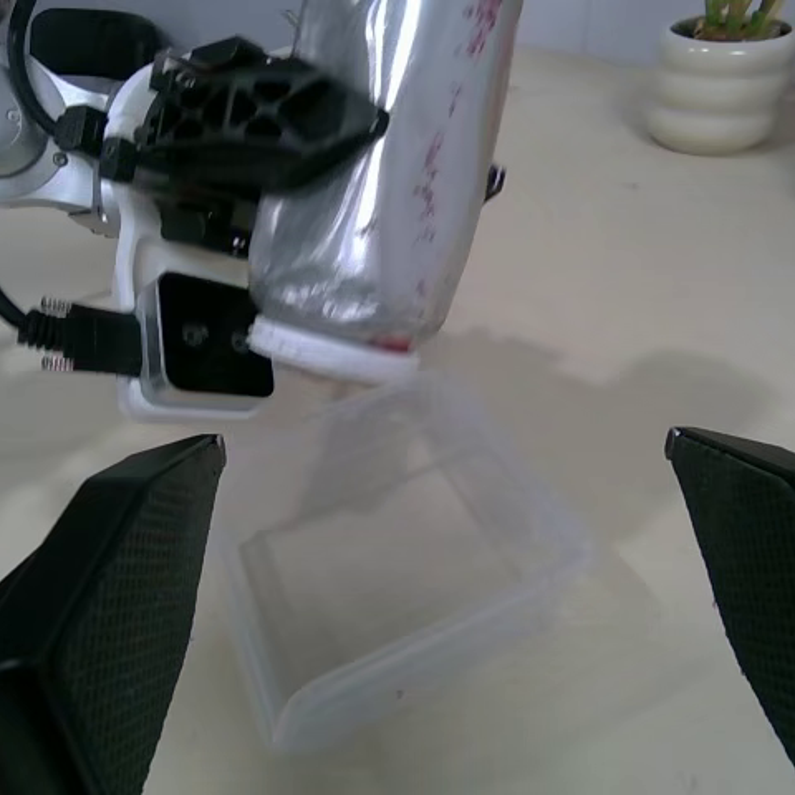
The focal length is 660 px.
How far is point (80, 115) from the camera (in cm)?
22.4
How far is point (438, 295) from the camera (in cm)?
15.6
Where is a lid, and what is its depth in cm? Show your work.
Position in the image: (320, 355)
Endpoints: (251, 336), (411, 374)
Apparent span = sqrt((411 - 251)^2 + (374 - 336)^2) = 164 px
Real span: about 4.0 cm
Depth = focal length * real span / apparent span = 660 * 4.0 / 164 = 16.1 cm
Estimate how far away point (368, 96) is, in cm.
13.9
